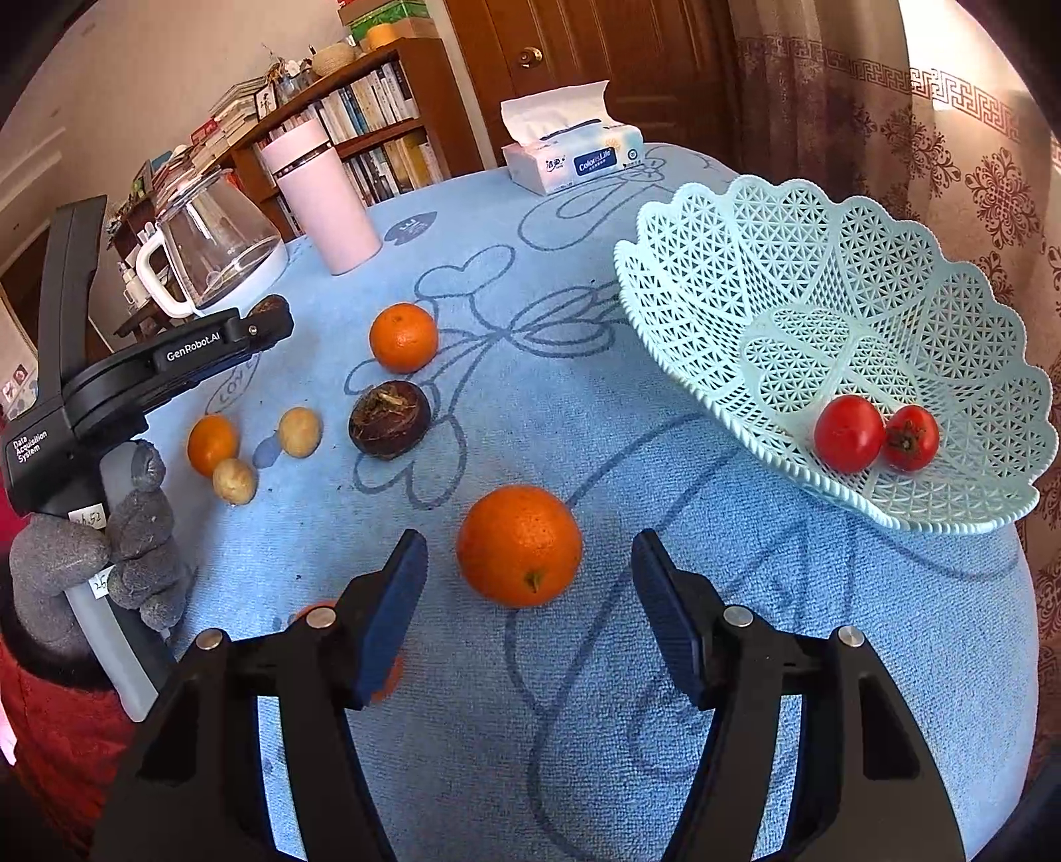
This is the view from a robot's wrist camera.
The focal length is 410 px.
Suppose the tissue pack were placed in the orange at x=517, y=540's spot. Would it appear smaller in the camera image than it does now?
No.
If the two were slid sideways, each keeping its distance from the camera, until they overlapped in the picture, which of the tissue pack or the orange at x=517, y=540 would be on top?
The orange.
